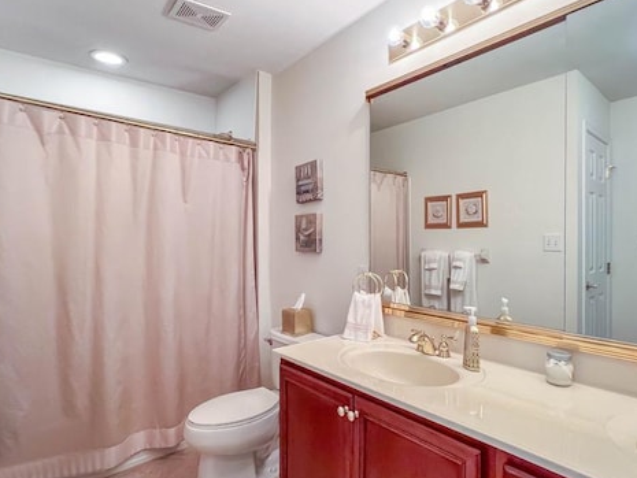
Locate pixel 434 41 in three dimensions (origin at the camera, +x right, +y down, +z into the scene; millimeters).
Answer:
(484, -797, 1515)

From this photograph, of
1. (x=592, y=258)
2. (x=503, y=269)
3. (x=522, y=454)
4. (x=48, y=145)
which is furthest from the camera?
(x=48, y=145)

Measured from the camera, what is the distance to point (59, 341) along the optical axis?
1.97m

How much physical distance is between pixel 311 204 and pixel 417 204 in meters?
0.73

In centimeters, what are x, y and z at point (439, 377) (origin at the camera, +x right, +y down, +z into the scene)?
(44, 50, 124)

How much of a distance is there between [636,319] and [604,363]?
153mm

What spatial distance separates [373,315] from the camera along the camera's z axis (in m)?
1.59

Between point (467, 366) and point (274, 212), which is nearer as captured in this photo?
point (467, 366)

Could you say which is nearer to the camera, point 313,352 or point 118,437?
point 313,352

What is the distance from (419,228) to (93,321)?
175 cm

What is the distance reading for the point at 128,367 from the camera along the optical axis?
2.10m

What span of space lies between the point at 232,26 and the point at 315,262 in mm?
1294

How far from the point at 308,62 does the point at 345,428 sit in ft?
6.50

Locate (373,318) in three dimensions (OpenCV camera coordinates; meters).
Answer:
(0.25, 0.36, 1.59)

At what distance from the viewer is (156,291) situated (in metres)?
2.22

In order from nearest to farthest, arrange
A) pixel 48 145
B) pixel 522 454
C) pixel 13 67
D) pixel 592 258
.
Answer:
pixel 522 454 < pixel 592 258 < pixel 48 145 < pixel 13 67

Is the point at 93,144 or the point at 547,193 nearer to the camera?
the point at 547,193

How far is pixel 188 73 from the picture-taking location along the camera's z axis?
263cm

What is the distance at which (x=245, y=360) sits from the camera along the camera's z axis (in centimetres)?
243

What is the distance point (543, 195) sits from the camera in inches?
45.9

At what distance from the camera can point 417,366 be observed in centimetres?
134

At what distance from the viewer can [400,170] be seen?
165 centimetres

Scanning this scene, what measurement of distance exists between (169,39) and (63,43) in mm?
601
